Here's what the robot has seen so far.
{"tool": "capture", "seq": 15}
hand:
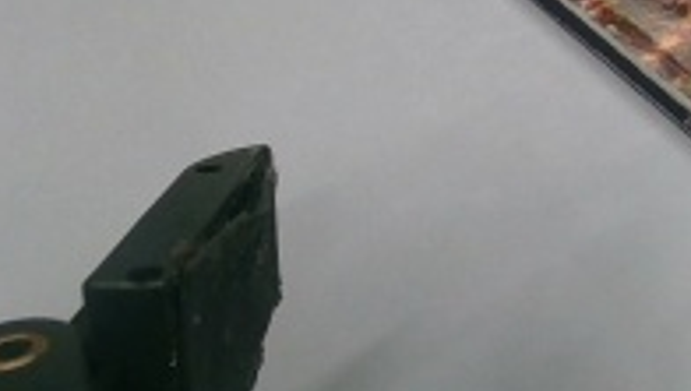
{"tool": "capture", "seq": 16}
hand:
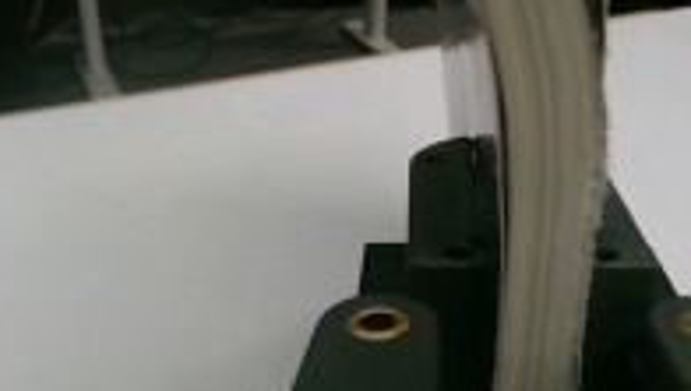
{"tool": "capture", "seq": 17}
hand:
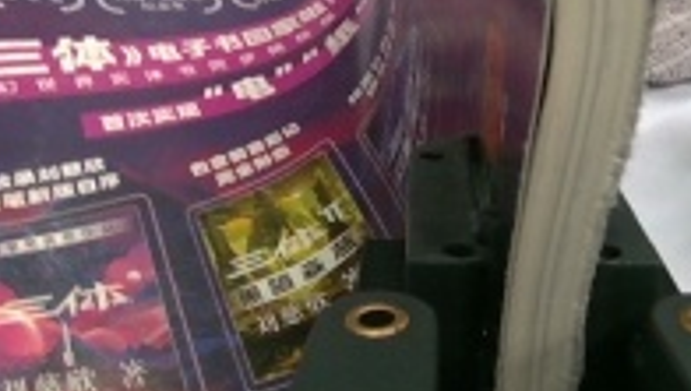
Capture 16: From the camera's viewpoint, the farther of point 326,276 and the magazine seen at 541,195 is point 326,276.
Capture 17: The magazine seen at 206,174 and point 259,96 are 3.7 cm apart.
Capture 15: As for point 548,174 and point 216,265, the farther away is point 548,174.
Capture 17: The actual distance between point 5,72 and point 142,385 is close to 10.7 cm.
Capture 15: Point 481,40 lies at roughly 16.3 cm from the camera.
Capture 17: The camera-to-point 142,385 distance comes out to 15.7 cm.
